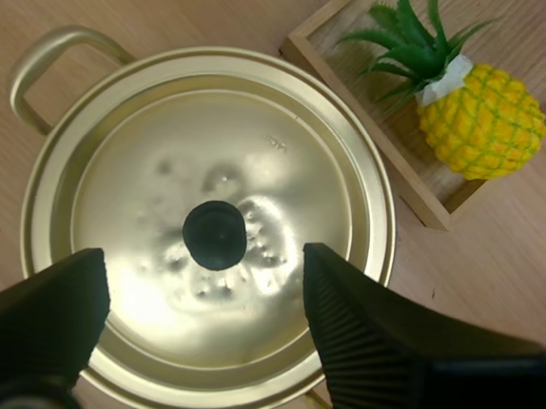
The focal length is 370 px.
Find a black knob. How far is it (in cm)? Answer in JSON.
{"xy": [214, 234], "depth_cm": 14.5}
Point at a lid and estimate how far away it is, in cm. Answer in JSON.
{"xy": [128, 191], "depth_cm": 17.2}
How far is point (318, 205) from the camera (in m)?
0.18
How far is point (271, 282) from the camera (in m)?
0.18
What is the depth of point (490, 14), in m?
0.26
